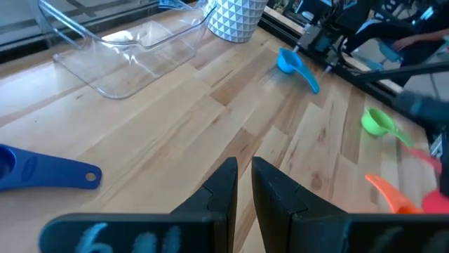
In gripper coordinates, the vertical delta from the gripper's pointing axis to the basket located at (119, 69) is 0.7 inches up.
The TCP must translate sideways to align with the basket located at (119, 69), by 7.5 inches to the left.
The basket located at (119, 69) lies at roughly 15.1 inches from the camera.
